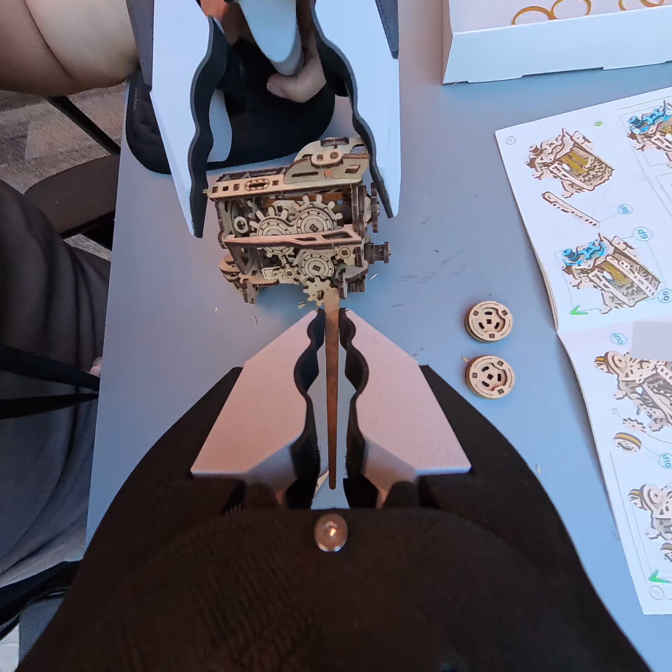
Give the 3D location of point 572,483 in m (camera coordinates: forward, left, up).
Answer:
(0.163, -0.137, -0.086)

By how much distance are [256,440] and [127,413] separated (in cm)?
20.4

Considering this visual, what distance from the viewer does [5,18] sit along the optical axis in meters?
0.217

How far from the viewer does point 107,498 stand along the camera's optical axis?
206mm

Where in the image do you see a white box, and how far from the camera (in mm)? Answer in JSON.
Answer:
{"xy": [545, 47], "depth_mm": 192}

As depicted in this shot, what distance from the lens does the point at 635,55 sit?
192mm

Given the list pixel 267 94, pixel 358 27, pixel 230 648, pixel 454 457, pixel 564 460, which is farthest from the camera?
pixel 267 94

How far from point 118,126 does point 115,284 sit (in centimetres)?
156.1

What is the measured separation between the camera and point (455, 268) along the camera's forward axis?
0.196 meters

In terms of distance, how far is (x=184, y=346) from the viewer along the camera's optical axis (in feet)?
0.717

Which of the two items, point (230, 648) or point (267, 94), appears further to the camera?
point (267, 94)

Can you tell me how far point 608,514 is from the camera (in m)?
0.158

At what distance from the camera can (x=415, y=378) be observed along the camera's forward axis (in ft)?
0.296

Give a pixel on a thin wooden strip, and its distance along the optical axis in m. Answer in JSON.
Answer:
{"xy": [330, 382], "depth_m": 0.147}

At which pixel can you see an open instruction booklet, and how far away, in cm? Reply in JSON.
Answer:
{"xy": [600, 254], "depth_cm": 17.7}

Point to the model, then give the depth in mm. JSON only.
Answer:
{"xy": [291, 232], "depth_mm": 143}

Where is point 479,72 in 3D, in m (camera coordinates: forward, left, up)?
(0.210, -0.107, 0.197)

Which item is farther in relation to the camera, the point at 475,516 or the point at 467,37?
the point at 467,37

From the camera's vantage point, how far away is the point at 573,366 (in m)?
0.174

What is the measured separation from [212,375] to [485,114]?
0.931ft

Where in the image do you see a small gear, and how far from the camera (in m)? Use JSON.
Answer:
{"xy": [318, 289], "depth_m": 0.156}

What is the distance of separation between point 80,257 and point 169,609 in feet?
1.207
